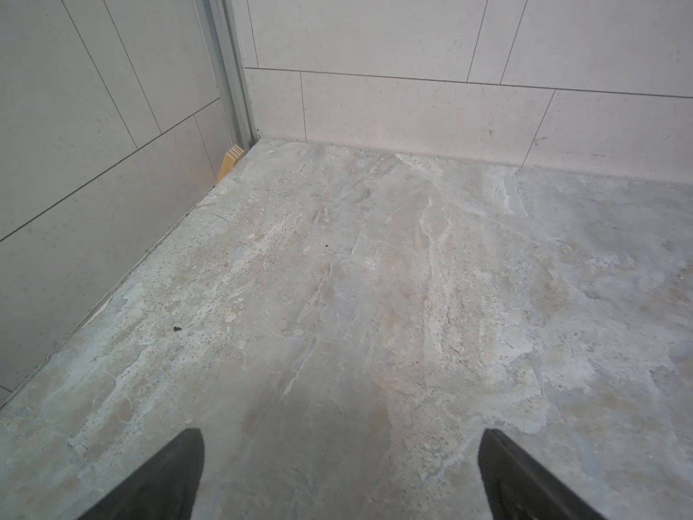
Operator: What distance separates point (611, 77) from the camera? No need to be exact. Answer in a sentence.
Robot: It's about 33 cm away.
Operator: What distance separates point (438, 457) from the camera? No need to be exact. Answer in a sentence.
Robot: It's about 15 cm away.
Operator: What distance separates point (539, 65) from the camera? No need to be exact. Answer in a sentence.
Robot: It's about 34 cm away.
